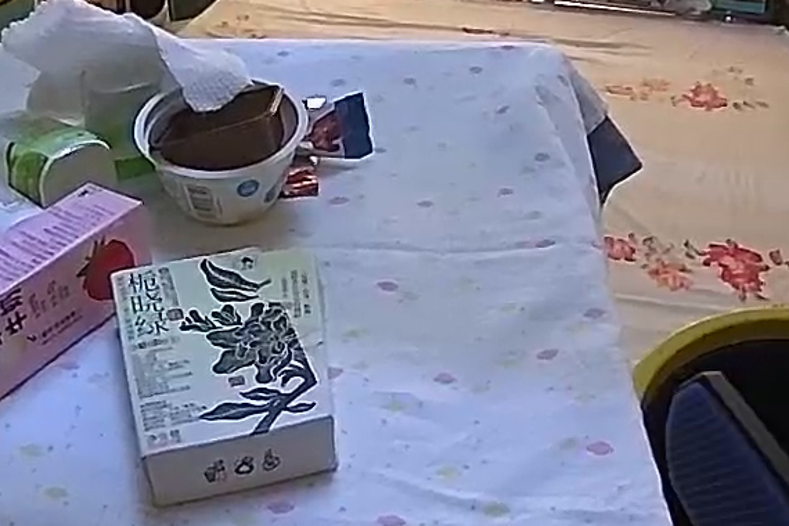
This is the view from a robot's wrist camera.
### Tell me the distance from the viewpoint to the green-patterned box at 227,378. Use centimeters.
31.5

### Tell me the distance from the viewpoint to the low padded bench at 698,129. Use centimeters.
171.4

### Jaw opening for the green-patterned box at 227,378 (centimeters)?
7.7

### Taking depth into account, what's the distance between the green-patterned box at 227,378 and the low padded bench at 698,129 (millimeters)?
1650

